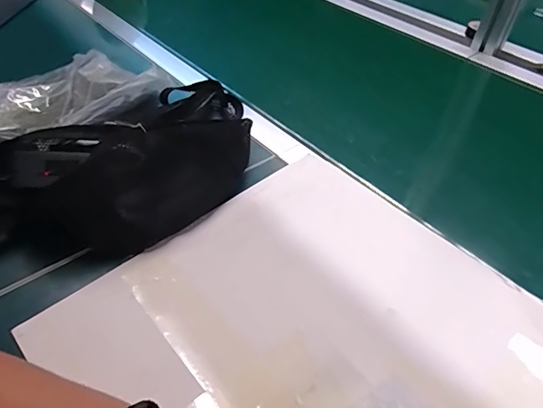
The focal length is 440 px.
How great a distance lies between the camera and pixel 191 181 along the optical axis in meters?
0.44

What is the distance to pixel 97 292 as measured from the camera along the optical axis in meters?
0.37

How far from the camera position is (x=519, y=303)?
39.9 centimetres

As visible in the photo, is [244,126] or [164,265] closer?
[164,265]

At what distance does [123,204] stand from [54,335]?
0.12 m

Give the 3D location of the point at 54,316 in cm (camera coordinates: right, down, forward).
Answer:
(-17.4, 8.9, 34.7)

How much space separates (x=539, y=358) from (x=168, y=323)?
0.29 metres

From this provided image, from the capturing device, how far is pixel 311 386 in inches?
12.91

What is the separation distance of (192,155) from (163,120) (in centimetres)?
4.6

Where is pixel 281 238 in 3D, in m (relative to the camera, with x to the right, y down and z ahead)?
(0.008, 0.032, 0.418)

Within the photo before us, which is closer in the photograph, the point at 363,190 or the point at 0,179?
the point at 0,179

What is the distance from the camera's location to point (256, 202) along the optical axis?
449 millimetres

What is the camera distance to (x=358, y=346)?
1.164ft

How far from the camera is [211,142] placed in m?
0.46

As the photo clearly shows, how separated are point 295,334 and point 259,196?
15.2 cm

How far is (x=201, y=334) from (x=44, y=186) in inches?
7.22

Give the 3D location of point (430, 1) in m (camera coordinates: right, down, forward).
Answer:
(0.430, -0.550, 1.186)

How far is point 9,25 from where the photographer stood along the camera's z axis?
0.72m

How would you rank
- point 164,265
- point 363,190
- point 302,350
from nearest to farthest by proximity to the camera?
point 302,350 → point 164,265 → point 363,190

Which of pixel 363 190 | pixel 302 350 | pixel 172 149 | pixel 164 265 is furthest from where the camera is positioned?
pixel 363 190

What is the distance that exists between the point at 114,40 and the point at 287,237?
21.12 inches

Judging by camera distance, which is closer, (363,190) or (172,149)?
(172,149)

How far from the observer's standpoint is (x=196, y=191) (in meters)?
0.44
